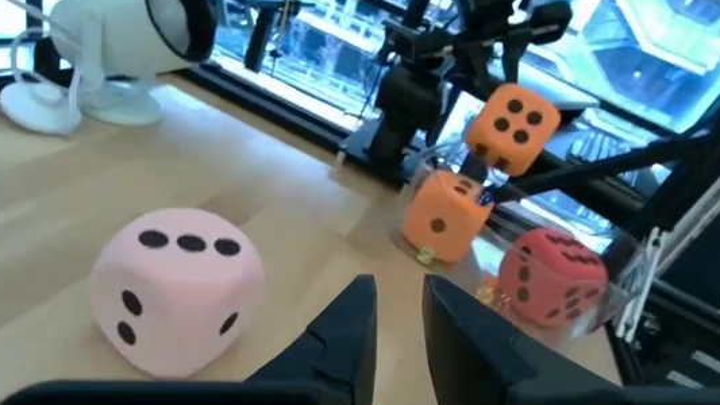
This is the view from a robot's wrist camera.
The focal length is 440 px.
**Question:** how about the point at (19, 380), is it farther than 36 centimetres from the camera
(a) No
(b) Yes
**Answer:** (a) No

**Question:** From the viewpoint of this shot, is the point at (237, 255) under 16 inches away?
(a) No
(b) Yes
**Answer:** (b) Yes

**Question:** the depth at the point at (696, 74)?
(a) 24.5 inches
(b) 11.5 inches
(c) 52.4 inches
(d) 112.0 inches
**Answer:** (d) 112.0 inches

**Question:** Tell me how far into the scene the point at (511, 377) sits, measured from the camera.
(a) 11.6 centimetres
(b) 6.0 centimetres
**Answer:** (b) 6.0 centimetres

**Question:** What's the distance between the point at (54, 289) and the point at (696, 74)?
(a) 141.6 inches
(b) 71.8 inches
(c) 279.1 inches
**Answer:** (a) 141.6 inches

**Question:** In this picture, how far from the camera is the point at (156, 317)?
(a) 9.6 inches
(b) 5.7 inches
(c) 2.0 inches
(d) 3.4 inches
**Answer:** (a) 9.6 inches

